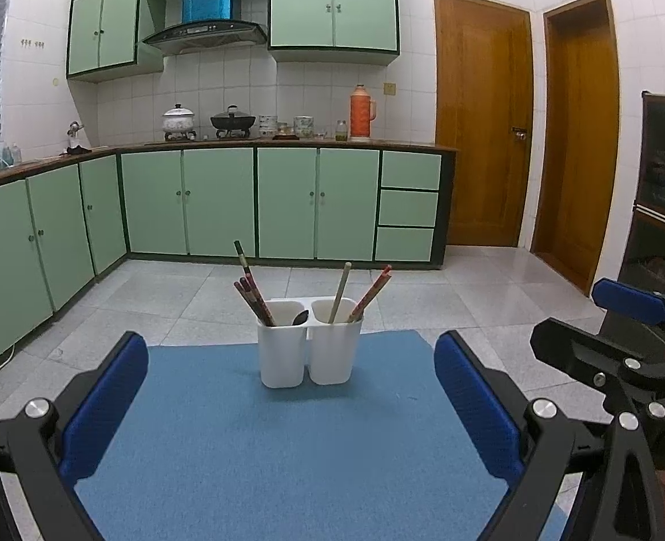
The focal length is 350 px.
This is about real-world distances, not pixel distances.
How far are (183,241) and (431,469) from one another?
2.107 metres

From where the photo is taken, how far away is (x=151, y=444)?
38.1cm

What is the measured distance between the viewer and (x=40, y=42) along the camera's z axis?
4.274ft

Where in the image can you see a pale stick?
(339,293)

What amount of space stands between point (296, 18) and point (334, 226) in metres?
1.307

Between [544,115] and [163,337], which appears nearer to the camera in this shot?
[163,337]

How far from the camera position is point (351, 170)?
78.11 inches

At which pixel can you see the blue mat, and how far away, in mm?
(278, 465), 389 mm

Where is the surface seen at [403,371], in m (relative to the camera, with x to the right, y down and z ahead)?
(0.124, 0.173, 0.581)

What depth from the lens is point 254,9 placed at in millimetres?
1991

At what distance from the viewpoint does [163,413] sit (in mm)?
438

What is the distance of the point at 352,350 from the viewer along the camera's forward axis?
522 millimetres

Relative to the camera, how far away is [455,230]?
2.747 meters

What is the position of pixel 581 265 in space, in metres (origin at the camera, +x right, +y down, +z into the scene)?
(1.885, 0.009, 2.158)

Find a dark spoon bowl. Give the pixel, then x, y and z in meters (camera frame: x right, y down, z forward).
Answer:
(301, 318), at (-0.044, 0.069, 0.505)

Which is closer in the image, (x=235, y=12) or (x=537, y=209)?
(x=235, y=12)

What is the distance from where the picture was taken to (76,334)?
4.276 feet

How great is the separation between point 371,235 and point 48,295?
1848 mm

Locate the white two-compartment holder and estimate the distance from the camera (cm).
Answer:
(310, 345), 51.8 cm

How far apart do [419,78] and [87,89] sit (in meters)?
2.578

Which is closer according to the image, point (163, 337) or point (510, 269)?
point (163, 337)
